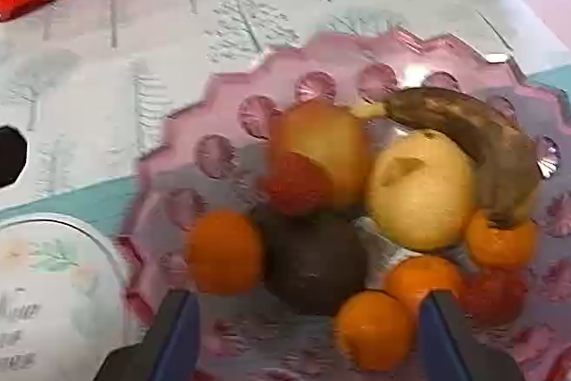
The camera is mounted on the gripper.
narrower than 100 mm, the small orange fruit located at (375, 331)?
Yes.
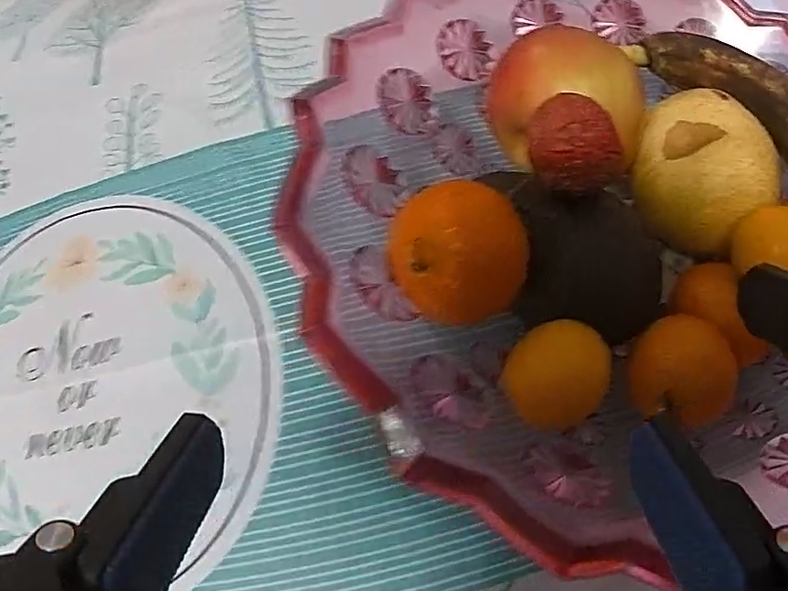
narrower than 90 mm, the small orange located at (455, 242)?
Yes.
